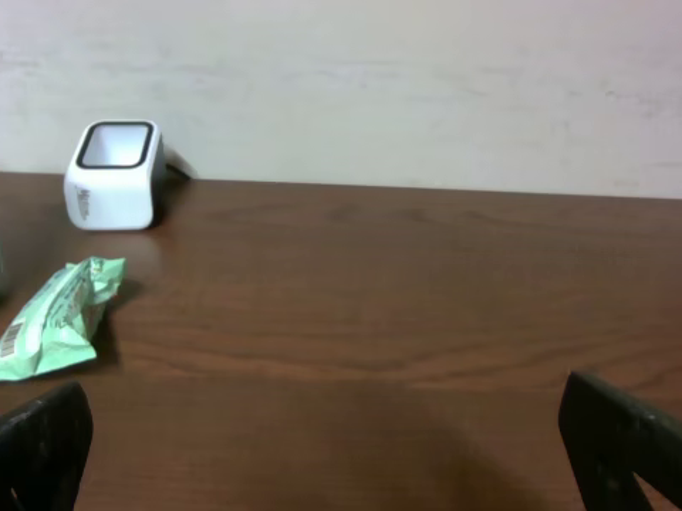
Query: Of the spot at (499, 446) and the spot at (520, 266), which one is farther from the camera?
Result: The spot at (520, 266).
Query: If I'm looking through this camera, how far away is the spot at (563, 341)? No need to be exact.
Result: Approx. 363 mm.
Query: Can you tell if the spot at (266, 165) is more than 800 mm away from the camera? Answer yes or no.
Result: No.
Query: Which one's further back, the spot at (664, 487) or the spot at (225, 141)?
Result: The spot at (225, 141).
